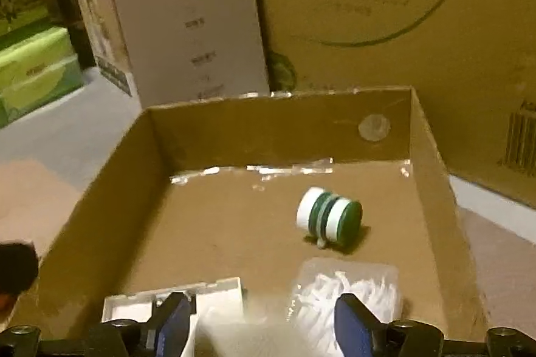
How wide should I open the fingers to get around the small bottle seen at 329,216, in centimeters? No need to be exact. About 4 cm across.
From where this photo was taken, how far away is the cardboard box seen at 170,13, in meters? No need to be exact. Roughly 0.35 m.
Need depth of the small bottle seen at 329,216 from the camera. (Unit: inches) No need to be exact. I'd estimate 11 in.
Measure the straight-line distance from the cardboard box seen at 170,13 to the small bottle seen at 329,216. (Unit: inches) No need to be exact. It's about 9 in.
